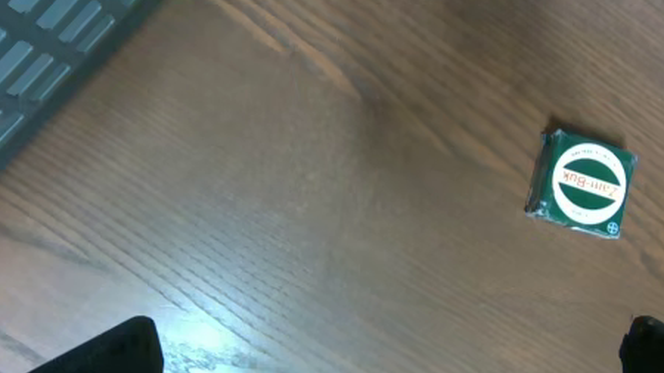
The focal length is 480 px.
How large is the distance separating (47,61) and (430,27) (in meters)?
0.239

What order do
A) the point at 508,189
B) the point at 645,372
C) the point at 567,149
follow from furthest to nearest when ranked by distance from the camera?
the point at 508,189, the point at 567,149, the point at 645,372

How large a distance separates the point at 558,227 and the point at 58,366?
33.4 cm

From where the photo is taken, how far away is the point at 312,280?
1.085 feet

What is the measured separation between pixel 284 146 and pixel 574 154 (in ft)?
0.659

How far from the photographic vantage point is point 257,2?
34.2 cm

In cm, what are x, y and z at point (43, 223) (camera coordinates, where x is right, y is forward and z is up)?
(-18.3, 32.9, -2.3)

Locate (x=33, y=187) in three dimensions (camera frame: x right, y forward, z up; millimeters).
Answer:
(-190, 330, -1)

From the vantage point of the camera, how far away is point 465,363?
1.080 ft

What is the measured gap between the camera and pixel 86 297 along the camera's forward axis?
0.326 metres

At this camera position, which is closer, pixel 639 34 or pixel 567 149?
pixel 567 149

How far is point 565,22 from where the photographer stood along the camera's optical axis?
348mm

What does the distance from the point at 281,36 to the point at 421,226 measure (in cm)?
16.6

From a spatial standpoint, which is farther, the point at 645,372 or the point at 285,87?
the point at 285,87

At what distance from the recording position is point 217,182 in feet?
1.093

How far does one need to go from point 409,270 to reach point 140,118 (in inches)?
8.22

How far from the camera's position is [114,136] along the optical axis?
0.333m

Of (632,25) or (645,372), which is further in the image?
(632,25)

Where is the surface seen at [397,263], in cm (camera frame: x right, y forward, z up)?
(4.7, 33.3, -5.3)

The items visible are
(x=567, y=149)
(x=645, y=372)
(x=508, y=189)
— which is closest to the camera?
(x=645, y=372)

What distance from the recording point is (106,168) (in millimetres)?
332

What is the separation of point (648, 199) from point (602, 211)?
0.205 ft

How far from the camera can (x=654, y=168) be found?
342 mm
